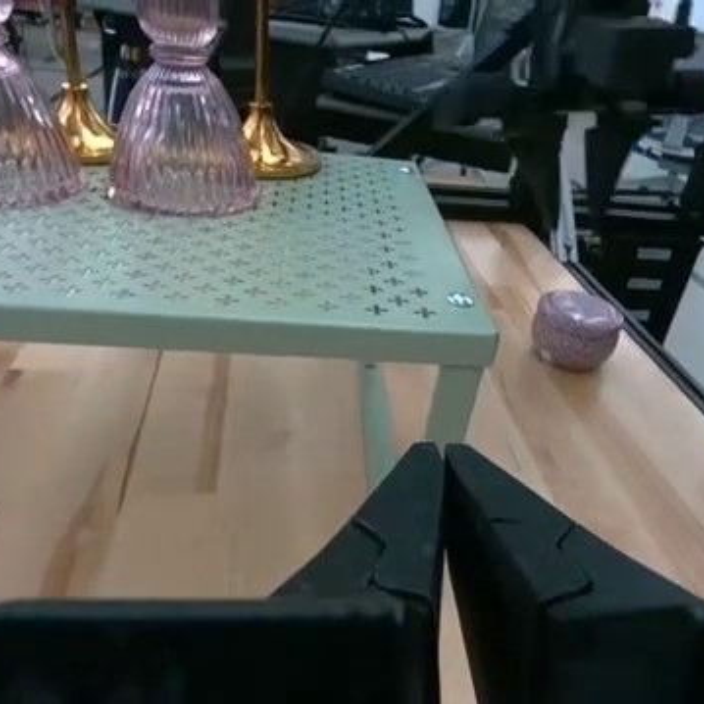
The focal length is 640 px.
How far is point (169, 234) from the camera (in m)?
0.25
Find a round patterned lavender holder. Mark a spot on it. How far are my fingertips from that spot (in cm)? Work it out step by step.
Where the fingertips would meet: at (444, 470), depth: about 11.0 cm
Round patterned lavender holder: at (579, 322), depth: about 44.5 cm
Forward = object depth - fingertip depth = 44.5 - 11.0 = 33.5 cm
Right of the fingertips: about 12.5 cm
Down from the fingertips: about -4.5 cm
Distance = sqrt(forward^2 + right^2 + down^2) = sqrt(33.5^2 + 12.5^2 + (-4.5)^2) = 36.0 cm
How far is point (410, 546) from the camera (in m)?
0.07
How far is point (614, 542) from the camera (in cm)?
32.2
